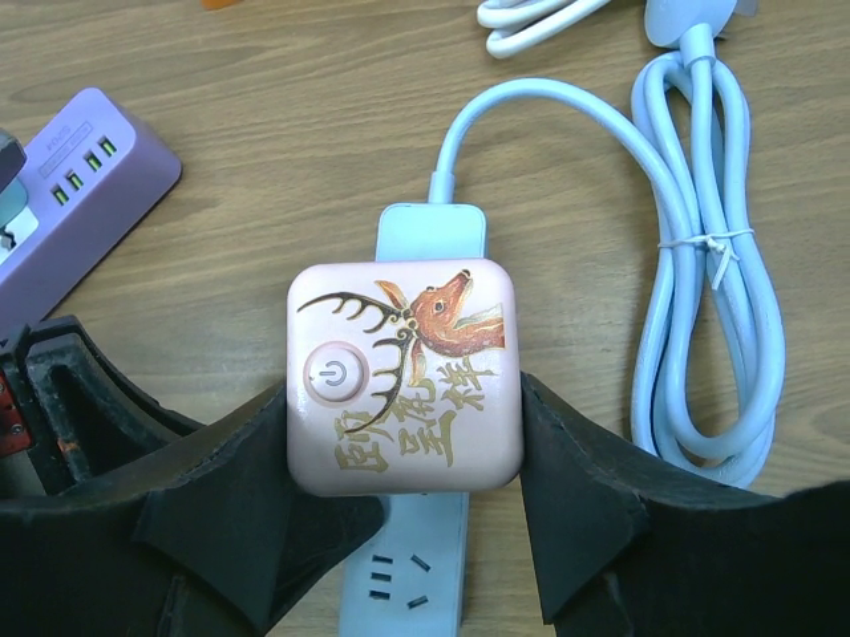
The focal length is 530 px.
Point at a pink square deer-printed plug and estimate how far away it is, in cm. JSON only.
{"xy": [403, 351], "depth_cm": 12.2}
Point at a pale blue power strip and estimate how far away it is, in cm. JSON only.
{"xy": [403, 587], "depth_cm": 18.6}
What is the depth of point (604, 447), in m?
0.092
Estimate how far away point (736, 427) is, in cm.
16.6
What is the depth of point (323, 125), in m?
0.255
